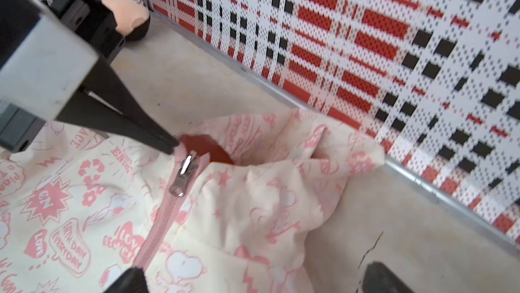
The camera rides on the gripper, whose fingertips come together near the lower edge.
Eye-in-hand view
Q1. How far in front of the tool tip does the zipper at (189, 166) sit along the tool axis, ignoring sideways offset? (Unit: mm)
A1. 126 mm

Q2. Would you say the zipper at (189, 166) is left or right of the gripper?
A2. left

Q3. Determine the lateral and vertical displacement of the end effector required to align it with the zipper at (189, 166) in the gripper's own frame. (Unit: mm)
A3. left: 52 mm and down: 31 mm

